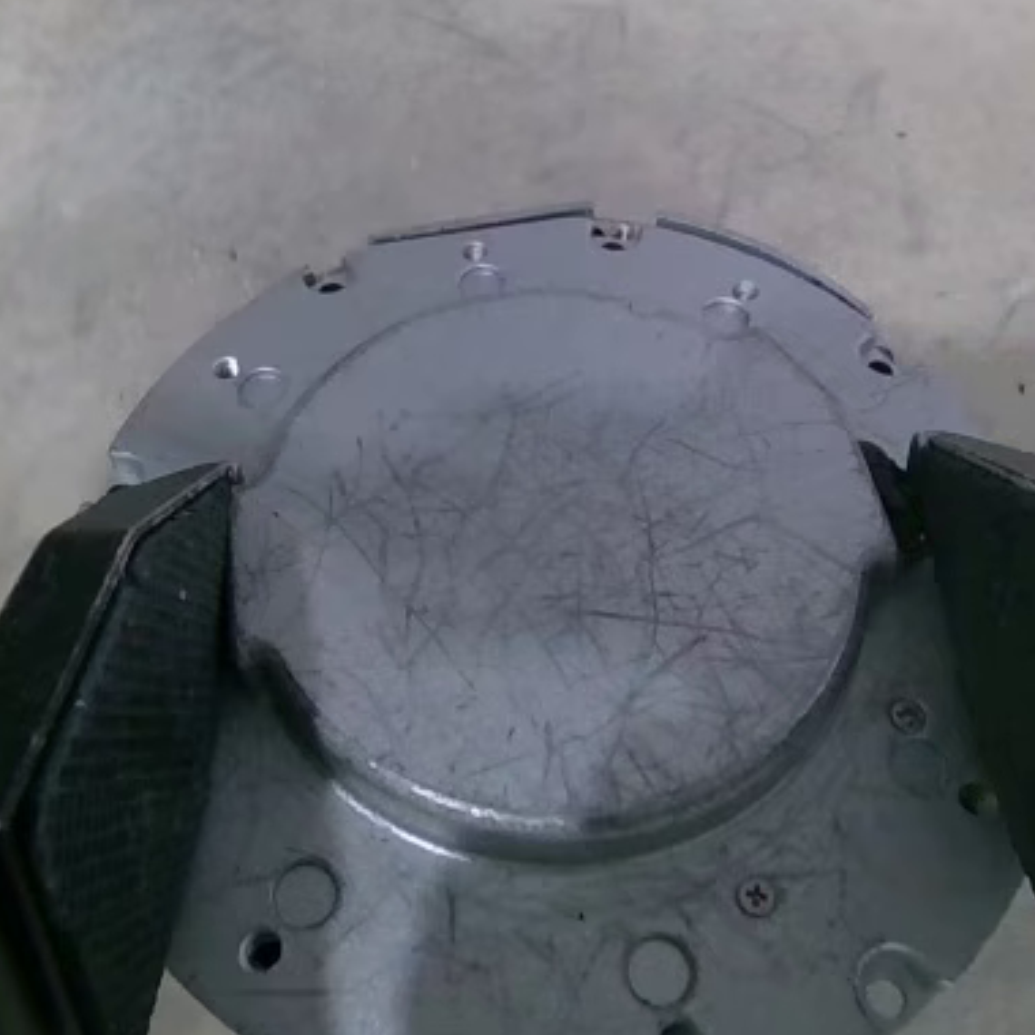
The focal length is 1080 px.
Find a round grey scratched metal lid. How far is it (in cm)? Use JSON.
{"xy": [597, 769], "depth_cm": 8.1}
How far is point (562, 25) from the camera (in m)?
0.192
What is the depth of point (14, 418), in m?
0.154
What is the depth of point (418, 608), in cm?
9.0
